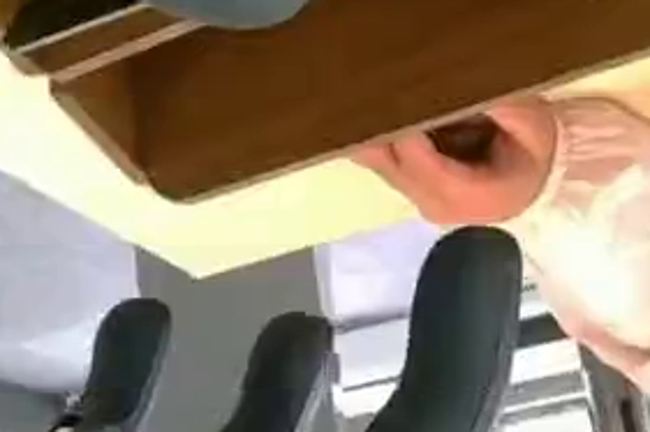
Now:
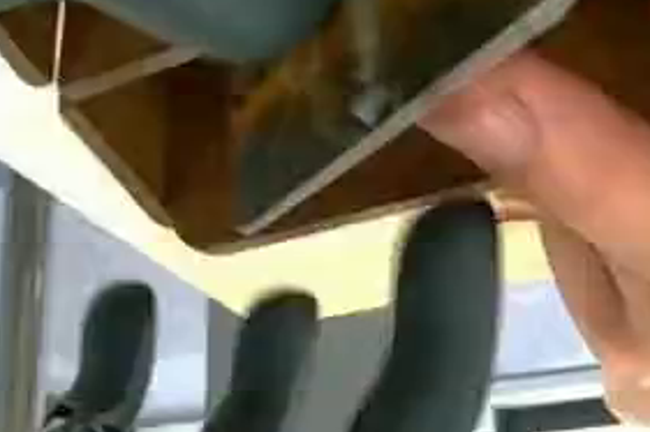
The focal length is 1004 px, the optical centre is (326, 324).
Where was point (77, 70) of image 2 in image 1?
[67, 56]
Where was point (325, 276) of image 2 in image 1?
[254, 222]
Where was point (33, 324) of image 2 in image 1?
out of view
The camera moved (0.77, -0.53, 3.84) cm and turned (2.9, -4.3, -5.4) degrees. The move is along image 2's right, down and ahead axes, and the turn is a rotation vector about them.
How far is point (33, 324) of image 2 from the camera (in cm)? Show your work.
Same point in image 1: out of view, so can't triangulate
Depth by eye ~ 145.5 cm
